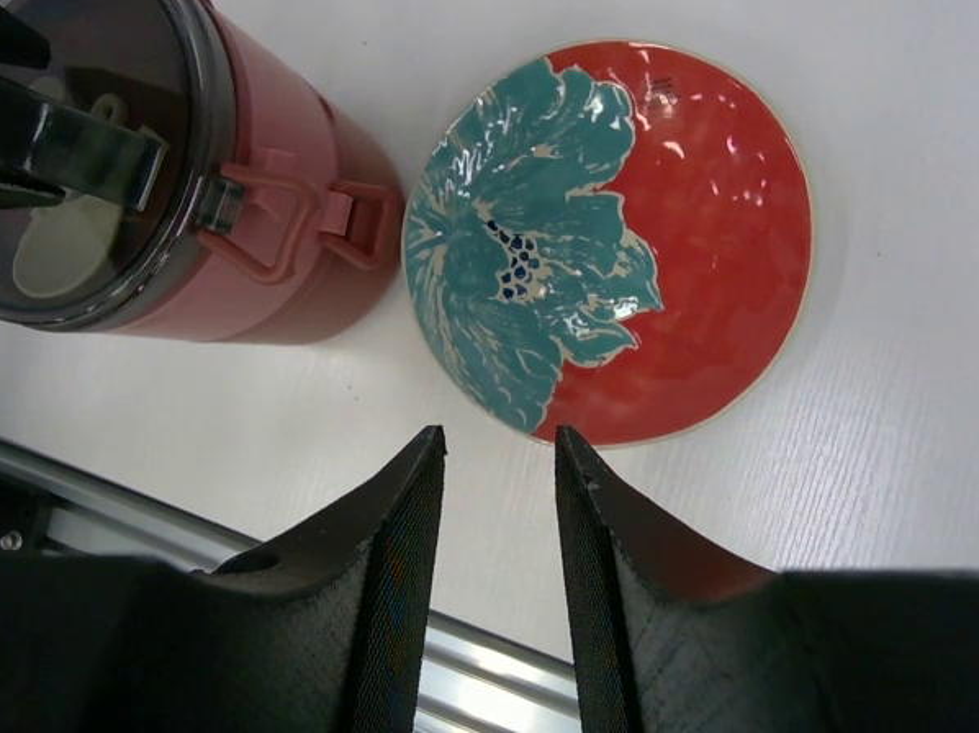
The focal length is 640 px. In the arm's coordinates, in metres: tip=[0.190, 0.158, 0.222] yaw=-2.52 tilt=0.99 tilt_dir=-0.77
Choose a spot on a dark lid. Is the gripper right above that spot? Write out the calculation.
Dark lid: pixel (135, 62)
Spot straight below the gripper: (593, 418)
Offset right in the picture ≈ -0.149 m
Offset up in the picture ≈ 0.130 m
Picture right, in the arm's axes = (cos(yaw), sin(yaw)) = (cos(-2.52), sin(-2.52)) = (-0.813, -0.582)
Picture up, in the arm's axes = (-sin(yaw), cos(yaw)) = (0.582, -0.813)
Move = offset right * picture right + offset up * picture up = -0.149 * (-0.813, -0.582) + 0.130 * (0.582, -0.813) = (0.197, -0.019) m
Goal = tip + move = (0.190, 0.158) + (0.197, -0.019) = (0.387, 0.139) m
Length of the move = sqrt(0.197^2 + (-0.019)^2) = 0.198 m
Lined up (within 0.02 m)? 0.198 >= 0.02, so no
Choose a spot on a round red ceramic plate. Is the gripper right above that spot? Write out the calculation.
Round red ceramic plate: pixel (611, 221)
Spot straight below the gripper: (593, 418)
Offset right in the picture ≈ 0.009 m
Offset up in the picture ≈ 0.105 m
Picture right, in the arm's axes = (cos(yaw), sin(yaw)) = (cos(-2.52), sin(-2.52)) = (-0.813, -0.582)
Picture up, in the arm's axes = (-sin(yaw), cos(yaw)) = (0.582, -0.813)
Move = offset right * picture right + offset up * picture up = 0.009 * (-0.813, -0.582) + 0.105 * (0.582, -0.813) = (0.054, -0.091) m
Goal = tip + move = (0.190, 0.158) + (0.054, -0.091) = (0.244, 0.067) m
Length of the move = sqrt(0.054^2 + (-0.091)^2) = 0.106 m
Lined up (within 0.02 m)? 0.106 >= 0.02, so no
